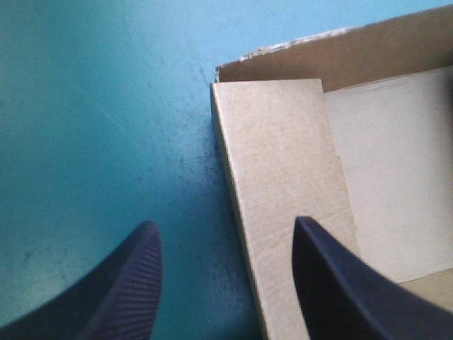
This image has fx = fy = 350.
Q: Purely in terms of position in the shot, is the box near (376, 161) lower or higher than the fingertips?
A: In the shot, the box near (376, 161) appears higher than the fingertips.
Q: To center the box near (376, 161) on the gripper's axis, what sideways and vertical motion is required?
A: You'd move 0.137 m right and 0.047 m down.
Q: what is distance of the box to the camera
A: Its depth is about 0.315 m.
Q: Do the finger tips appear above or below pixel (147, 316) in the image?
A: The finger tips appear above pixel (147, 316) in the image.
